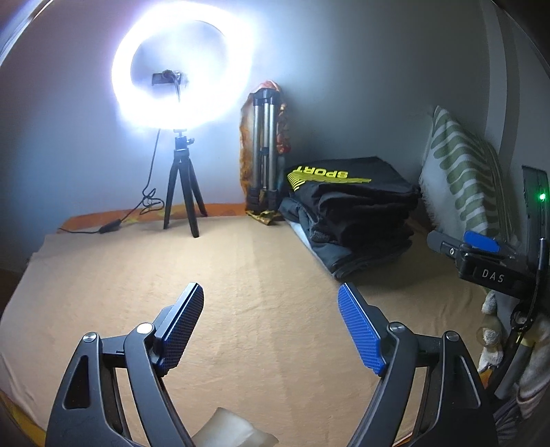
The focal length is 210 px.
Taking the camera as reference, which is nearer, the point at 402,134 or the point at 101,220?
the point at 101,220

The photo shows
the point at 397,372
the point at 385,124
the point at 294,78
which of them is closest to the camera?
the point at 397,372

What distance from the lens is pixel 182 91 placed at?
1.223 ft

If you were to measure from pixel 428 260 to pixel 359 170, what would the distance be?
285mm

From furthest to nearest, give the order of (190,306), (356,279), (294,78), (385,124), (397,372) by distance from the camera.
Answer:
1. (385,124)
2. (294,78)
3. (356,279)
4. (190,306)
5. (397,372)

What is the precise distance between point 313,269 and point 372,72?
54.5cm

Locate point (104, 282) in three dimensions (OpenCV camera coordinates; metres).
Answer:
(-0.297, 0.096, 0.283)

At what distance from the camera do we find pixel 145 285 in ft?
0.975

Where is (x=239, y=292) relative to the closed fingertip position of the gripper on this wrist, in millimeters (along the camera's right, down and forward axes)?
(-48, 63, 185)

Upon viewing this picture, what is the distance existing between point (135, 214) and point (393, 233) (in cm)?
61.1

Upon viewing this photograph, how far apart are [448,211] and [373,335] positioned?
666 millimetres

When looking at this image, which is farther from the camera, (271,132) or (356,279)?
(271,132)

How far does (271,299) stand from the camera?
0.309 metres

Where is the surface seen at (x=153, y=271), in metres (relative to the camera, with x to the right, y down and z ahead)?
(-0.208, 0.076, 0.327)

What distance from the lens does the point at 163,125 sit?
1.072ft

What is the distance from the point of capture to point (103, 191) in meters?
0.464

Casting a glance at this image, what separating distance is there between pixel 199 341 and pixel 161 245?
23.2 centimetres

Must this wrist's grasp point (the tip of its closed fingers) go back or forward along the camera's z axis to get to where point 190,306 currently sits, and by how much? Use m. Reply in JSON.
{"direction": "back", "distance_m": 0.042}

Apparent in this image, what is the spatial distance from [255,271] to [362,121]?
48.9cm

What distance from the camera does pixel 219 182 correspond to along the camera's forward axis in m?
0.522

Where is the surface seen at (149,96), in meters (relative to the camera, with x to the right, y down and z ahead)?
(-0.277, -0.301, 0.351)

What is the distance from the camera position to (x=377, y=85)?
1.434ft

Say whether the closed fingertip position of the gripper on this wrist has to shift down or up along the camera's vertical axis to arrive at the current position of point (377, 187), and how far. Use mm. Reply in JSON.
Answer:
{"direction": "up", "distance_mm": 106}

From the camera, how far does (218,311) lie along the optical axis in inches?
11.08

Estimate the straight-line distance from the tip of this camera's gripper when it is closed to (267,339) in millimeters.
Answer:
163

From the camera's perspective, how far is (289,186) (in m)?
0.492

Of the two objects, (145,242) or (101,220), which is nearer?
(145,242)
